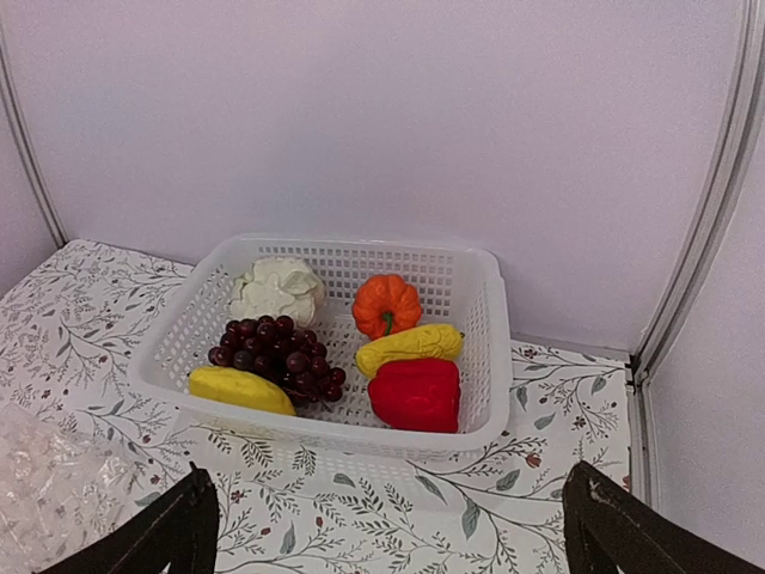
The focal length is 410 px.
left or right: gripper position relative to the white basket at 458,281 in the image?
left
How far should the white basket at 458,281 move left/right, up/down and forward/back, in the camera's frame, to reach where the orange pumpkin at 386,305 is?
8.6cm left, 2.7cm down, 3.4cm back
